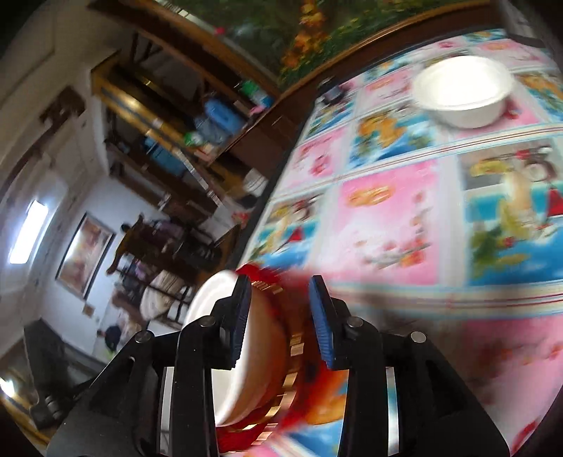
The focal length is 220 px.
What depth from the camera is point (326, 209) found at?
24.3 cm

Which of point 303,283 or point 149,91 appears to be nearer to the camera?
point 303,283

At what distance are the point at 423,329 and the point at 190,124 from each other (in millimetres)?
2231

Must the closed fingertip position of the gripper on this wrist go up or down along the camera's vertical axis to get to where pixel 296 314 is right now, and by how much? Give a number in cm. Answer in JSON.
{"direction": "down", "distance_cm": 2.4}

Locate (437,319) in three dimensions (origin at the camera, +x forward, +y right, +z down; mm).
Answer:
(99, 98, 55)

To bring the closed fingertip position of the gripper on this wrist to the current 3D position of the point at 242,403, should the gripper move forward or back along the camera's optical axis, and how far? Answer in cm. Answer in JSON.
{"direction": "back", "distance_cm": 3.2}

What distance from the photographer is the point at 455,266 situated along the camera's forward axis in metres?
0.10

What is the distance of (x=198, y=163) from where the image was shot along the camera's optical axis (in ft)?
6.46

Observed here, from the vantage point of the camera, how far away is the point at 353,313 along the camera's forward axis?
149mm

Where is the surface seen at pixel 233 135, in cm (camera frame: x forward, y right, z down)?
(153.5, -34.8, -72.5)

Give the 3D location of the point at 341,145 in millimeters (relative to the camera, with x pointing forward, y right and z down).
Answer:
(296, 93, -126)

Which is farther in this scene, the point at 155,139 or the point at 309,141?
the point at 155,139

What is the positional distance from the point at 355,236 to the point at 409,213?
5.4 cm

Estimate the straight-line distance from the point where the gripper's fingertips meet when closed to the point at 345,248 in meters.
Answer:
0.09

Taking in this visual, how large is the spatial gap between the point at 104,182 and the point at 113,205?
593 millimetres

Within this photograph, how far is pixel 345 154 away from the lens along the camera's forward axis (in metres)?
0.28

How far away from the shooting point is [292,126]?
1.34 metres

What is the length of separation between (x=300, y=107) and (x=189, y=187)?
9.405ft

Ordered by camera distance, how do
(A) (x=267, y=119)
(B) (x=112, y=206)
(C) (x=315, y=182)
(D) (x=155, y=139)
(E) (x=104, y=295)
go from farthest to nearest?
(B) (x=112, y=206), (E) (x=104, y=295), (D) (x=155, y=139), (A) (x=267, y=119), (C) (x=315, y=182)

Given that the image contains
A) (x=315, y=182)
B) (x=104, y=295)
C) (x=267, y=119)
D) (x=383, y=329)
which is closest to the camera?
(x=383, y=329)

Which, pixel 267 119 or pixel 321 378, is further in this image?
pixel 267 119

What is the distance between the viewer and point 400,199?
170mm

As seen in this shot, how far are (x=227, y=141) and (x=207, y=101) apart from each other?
0.39 metres

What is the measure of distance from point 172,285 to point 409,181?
56.98 inches

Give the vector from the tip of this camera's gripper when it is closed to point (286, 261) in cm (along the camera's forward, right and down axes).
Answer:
(11.7, 0.8, 0.0)

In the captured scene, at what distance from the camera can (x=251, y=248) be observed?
0.33 meters

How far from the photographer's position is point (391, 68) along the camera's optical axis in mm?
313
